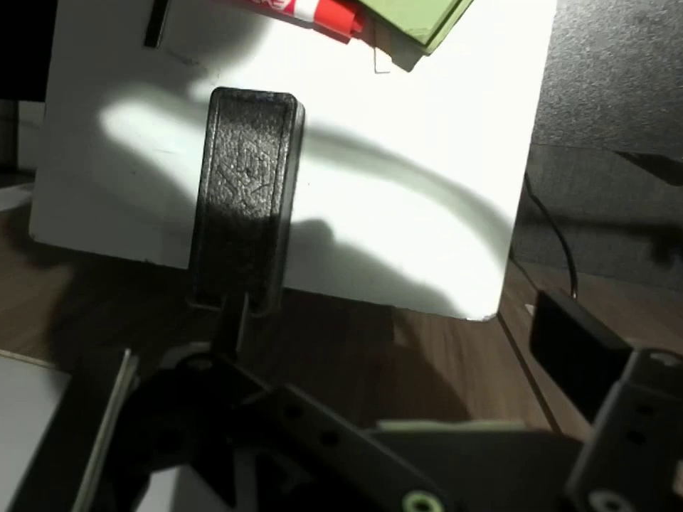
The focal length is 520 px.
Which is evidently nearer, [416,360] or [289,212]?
[289,212]

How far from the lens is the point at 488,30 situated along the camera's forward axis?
11.50 inches

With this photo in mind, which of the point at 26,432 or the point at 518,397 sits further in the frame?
the point at 518,397

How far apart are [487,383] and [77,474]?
60.7 cm

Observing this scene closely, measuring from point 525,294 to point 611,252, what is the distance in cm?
37.7

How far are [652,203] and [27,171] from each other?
1532 millimetres

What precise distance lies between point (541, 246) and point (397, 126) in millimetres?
1048

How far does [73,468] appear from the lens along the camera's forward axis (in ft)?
0.251

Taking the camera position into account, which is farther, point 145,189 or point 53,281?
point 53,281

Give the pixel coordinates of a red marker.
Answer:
[336, 17]

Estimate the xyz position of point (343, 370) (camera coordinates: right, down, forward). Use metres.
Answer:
(0.001, 0.131, 0.596)

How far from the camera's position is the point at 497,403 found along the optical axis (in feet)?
1.939

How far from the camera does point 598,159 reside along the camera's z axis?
1.227 meters

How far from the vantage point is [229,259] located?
0.301 m

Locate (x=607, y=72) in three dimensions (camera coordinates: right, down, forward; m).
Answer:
(0.168, -0.116, 0.346)

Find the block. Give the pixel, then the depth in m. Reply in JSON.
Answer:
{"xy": [247, 193], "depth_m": 0.298}

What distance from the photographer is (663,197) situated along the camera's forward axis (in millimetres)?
1216

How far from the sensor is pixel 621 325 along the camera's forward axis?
92.7cm

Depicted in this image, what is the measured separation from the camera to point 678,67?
1.122ft
